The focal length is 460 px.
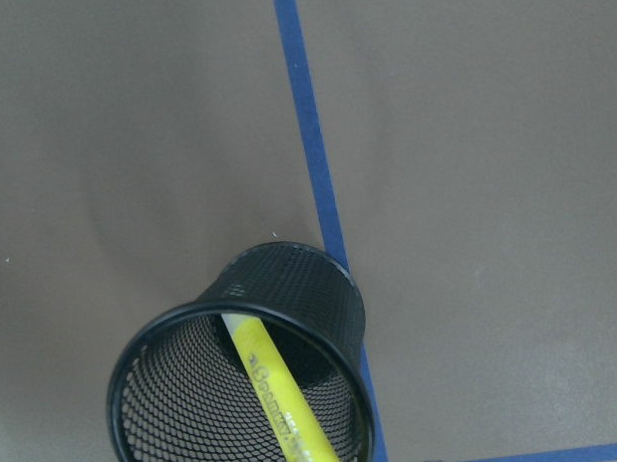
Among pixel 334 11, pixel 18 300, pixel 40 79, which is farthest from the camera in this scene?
pixel 18 300

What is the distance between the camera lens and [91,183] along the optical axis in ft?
0.79

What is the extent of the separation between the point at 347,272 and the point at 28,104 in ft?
0.60

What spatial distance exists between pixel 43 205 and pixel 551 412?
0.952 feet

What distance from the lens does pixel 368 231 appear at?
0.758 ft

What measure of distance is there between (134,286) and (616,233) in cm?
24.5

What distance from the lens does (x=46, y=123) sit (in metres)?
0.24

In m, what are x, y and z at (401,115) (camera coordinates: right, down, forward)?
(0.043, -0.054, 0.217)

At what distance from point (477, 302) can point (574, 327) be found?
0.161 ft

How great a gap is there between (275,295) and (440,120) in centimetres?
11.5

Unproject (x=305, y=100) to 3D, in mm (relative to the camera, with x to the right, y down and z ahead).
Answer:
(-1, -62, 221)

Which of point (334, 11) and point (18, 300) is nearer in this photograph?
point (334, 11)

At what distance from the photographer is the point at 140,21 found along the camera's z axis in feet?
0.73

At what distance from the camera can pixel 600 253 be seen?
22.1 centimetres

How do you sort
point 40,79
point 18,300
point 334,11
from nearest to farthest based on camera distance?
point 334,11 → point 40,79 → point 18,300

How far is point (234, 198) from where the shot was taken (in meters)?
0.23

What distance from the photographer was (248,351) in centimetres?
18.4

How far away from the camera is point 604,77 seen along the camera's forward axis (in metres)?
0.20

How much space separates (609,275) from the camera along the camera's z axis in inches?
8.76

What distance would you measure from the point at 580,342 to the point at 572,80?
12.7 centimetres

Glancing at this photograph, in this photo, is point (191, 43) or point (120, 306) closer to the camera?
point (191, 43)

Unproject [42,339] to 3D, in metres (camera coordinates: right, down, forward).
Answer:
(-0.153, 0.062, 0.265)

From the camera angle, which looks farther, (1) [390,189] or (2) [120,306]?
(2) [120,306]
